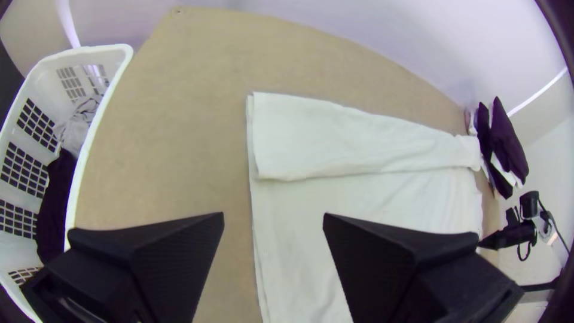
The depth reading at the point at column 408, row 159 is 319 millimeters.
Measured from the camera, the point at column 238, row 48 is 310 millimeters away.
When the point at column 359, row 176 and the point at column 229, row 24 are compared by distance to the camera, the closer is the point at column 359, row 176.
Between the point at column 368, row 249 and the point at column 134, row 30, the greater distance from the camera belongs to the point at column 134, row 30.
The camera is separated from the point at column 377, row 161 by 295 millimeters.
